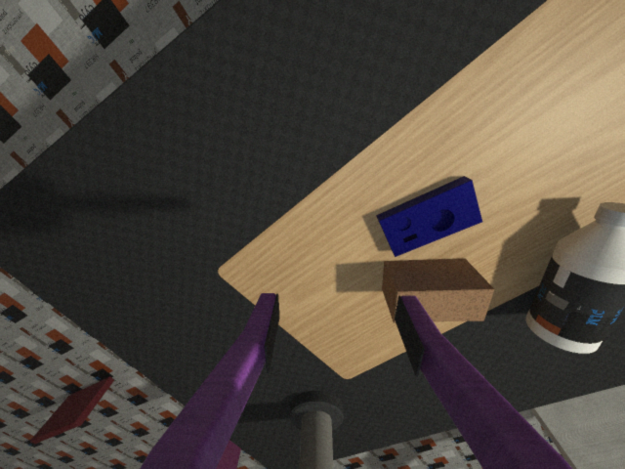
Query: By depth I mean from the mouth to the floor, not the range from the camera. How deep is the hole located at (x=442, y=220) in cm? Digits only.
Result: 1.0
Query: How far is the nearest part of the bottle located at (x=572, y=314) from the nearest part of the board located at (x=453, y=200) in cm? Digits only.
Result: 8.7
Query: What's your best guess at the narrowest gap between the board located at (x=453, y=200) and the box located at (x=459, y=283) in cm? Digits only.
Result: 1.4
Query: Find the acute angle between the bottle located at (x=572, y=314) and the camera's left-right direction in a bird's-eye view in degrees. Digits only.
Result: 87
